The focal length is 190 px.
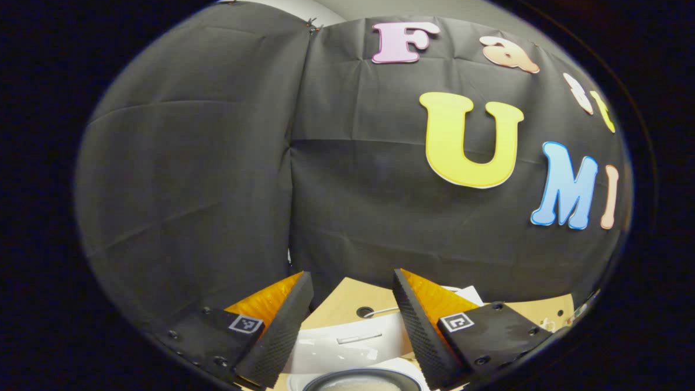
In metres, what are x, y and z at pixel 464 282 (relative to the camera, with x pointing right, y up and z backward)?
(0.433, -0.367, -0.526)

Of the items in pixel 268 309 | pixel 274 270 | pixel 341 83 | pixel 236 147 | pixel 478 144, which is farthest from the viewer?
pixel 274 270

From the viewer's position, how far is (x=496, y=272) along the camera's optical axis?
18.05 inches

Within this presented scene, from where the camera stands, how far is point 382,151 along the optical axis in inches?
23.41

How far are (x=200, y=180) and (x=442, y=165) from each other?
0.740 metres

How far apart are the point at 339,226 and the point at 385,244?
0.193 meters

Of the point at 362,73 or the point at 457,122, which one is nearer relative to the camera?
the point at 457,122

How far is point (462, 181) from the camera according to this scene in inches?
19.43

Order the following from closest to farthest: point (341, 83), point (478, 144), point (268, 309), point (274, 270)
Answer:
point (268, 309) < point (478, 144) < point (341, 83) < point (274, 270)

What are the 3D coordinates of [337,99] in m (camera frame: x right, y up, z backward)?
(-0.040, 0.421, -0.633)

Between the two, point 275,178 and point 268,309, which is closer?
point 268,309

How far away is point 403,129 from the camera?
1.815 ft

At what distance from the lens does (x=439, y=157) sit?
0.518 meters

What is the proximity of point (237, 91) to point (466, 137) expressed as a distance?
2.522ft

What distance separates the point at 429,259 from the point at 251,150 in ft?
2.475

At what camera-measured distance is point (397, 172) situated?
0.583m

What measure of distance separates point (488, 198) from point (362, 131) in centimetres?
48.7

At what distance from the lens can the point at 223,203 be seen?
20.07 inches

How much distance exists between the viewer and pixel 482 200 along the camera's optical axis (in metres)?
0.471

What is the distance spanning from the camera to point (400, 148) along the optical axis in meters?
0.567

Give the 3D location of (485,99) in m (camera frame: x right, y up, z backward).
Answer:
(0.448, 0.358, -0.407)

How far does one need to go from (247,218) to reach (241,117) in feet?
1.316

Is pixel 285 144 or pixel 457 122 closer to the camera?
pixel 457 122
